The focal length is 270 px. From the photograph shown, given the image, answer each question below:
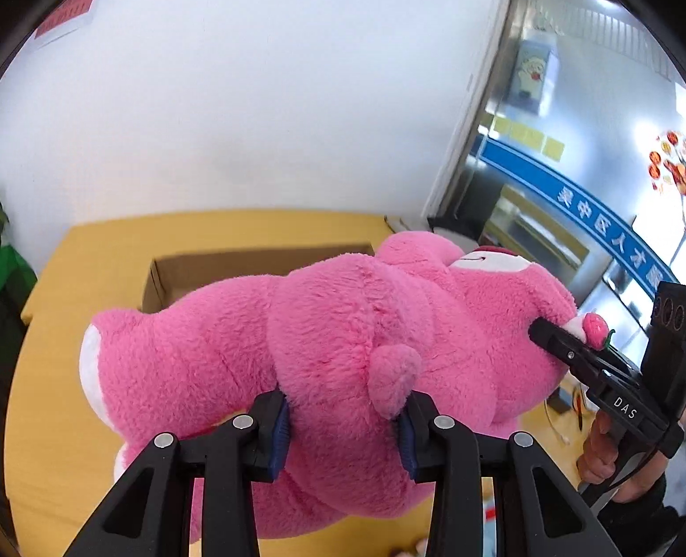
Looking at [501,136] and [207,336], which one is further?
[501,136]

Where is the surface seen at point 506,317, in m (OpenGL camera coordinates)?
(0.099, -0.022, -0.142)

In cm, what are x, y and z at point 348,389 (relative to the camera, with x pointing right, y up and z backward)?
(0.2, -3.9, -9.1)

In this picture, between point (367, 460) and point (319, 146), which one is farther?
point (319, 146)

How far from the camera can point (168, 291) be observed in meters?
0.386

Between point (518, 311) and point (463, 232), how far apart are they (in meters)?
0.870

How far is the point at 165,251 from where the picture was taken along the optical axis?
511mm

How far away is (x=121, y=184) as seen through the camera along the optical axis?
58.7cm

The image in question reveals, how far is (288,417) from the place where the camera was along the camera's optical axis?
8.8 cm

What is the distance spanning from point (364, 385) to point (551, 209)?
937 mm

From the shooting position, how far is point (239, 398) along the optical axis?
9.9 cm

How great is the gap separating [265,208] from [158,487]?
0.881 m

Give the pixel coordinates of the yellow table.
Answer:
(58, 392)

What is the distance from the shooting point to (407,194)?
3.297ft

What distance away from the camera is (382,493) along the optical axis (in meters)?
0.082

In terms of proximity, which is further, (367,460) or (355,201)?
(355,201)

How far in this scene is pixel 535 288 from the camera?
0.140m

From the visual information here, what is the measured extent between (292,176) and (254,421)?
2.745 feet
